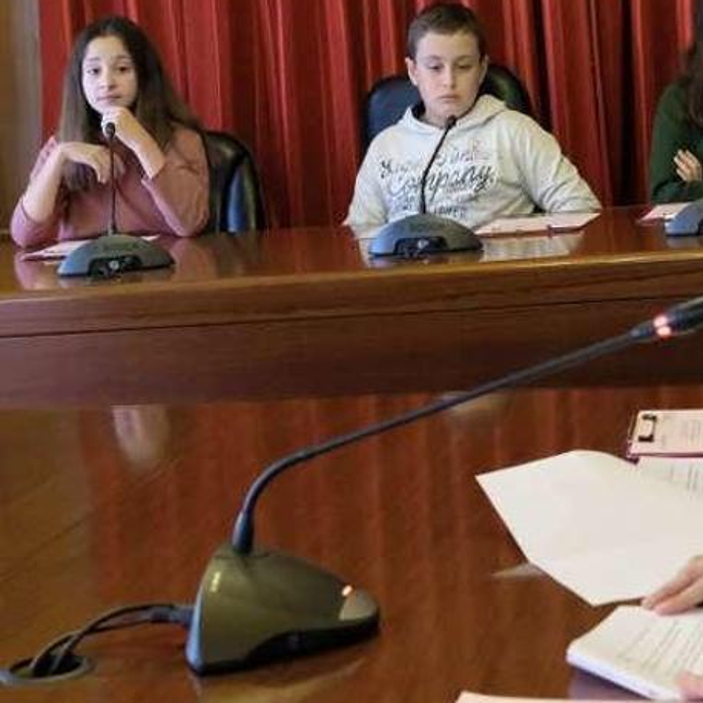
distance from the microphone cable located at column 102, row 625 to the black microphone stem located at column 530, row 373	1 ft.
